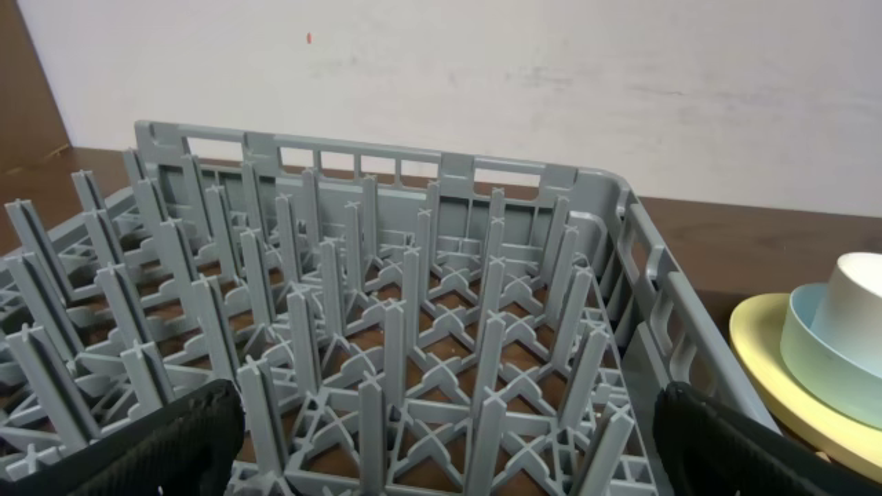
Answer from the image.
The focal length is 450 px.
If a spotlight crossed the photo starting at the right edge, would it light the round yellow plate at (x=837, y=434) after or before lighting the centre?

before

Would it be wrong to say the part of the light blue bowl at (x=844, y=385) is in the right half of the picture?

no

